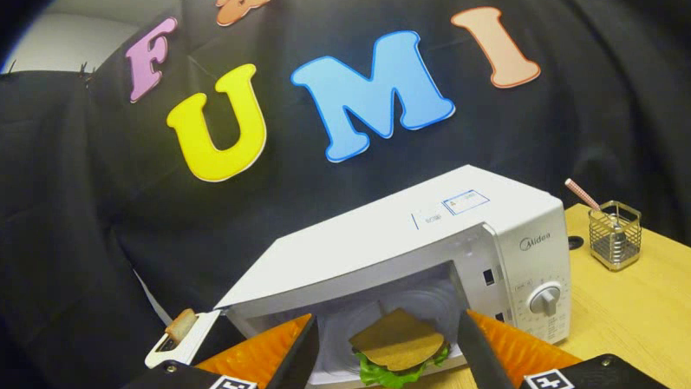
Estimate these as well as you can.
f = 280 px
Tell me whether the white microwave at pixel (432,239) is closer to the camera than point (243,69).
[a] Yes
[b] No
[a] Yes
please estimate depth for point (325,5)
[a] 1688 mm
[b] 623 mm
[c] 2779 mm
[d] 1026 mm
[b] 623 mm
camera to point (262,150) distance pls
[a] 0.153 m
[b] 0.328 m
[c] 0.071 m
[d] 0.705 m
[d] 0.705 m
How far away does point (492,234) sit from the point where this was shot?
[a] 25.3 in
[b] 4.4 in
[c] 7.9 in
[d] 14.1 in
[c] 7.9 in
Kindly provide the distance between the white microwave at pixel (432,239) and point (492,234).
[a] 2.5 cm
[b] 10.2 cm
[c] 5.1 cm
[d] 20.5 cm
[c] 5.1 cm
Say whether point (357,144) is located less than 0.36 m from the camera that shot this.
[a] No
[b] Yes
[a] No
